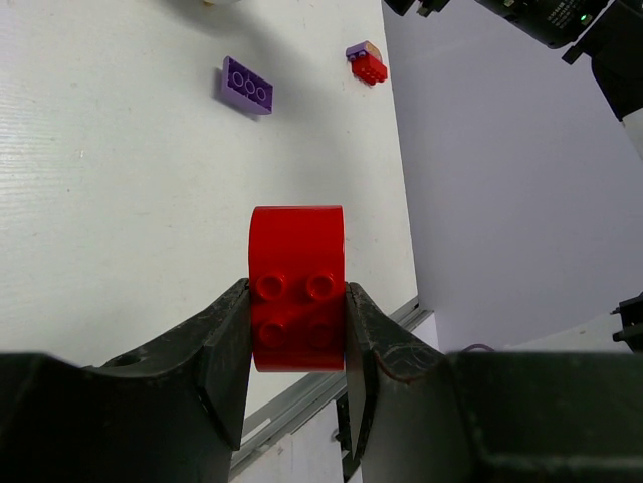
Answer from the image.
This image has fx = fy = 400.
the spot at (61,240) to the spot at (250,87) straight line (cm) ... 22.9
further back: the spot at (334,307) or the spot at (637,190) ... spot at (637,190)
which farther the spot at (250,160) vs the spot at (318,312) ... spot at (250,160)
